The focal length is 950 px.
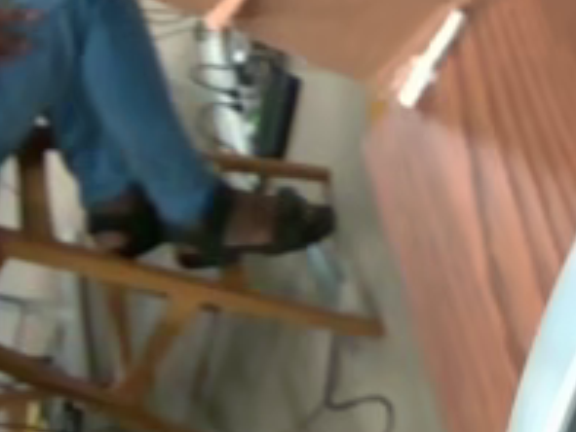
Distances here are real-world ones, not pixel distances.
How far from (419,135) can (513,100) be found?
0.071 m

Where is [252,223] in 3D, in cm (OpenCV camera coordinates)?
(-5.9, 1.4, 194.2)

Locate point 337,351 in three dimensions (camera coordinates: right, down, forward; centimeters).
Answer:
(11.5, 29.5, 209.3)

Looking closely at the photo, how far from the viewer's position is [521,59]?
459 mm

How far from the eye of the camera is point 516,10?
0.472m

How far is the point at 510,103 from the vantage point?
0.460 meters

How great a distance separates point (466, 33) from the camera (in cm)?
50.4

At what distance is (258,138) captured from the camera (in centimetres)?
243.2

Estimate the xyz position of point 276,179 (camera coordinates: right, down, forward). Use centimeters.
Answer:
(-1.6, -8.3, 220.9)

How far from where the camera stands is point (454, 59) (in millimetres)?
507

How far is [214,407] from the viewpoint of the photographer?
8.159 ft

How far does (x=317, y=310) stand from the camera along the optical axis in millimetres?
1936

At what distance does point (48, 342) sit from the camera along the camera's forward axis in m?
2.807
